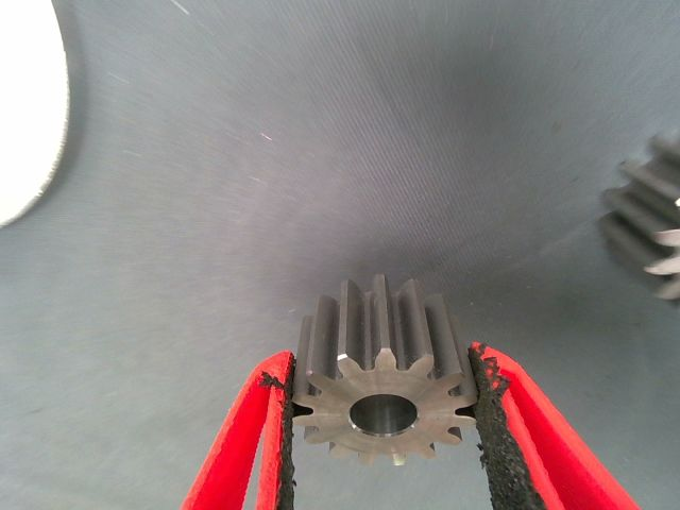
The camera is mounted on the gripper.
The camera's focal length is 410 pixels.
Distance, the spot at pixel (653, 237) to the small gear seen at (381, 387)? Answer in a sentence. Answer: I'd say 9.1 centimeters.
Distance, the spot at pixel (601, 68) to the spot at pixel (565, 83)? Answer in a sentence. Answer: I'd say 1.1 centimeters.
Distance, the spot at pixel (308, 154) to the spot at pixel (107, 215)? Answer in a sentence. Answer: I'd say 7.0 centimeters.
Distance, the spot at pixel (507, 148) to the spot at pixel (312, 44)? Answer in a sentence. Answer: I'd say 6.5 centimeters.
